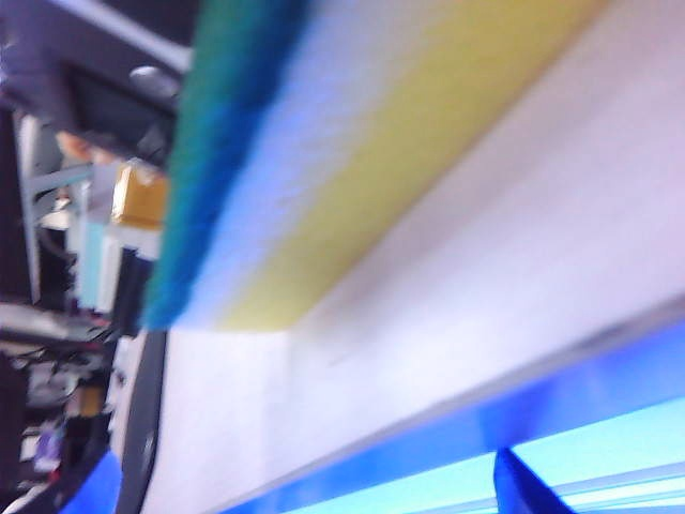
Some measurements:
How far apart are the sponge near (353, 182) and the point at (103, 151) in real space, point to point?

Approximately 23.9 cm

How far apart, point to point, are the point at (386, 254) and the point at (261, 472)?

Approximately 6.6 cm

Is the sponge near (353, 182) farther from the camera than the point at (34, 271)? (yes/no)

No

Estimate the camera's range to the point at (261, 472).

Approximately 11.2 cm

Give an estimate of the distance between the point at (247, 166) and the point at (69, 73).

Approximately 14.6 cm

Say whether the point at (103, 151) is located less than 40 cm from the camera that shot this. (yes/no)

Yes

